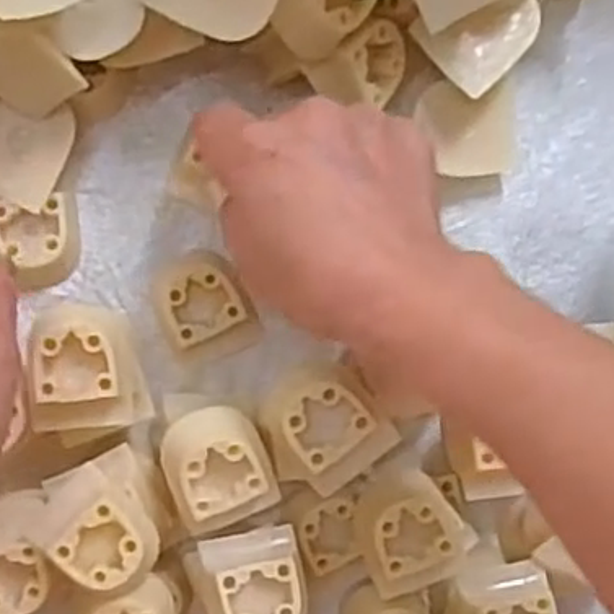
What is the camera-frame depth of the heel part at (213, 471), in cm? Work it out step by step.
Edges: (193, 410), (236, 523)
Actual size across the view ~ 4.6 cm
Apparent size = sqrt((236 - 193)**2 + (523 - 410)**2) = 121 px
Focal length ~ 970 px
Distance = focal length * actual size / apparent size = 970 * 4.6 / 121 = 36.9 cm
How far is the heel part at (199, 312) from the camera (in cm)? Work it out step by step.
Edges: (179, 259), (226, 354)
Actual size across the view ~ 4.5 cm
Apparent size = sqrt((226 - 179)**2 + (354 - 259)**2) = 106 px
Distance = focal length * actual size / apparent size = 970 * 4.5 / 106 = 41.2 cm
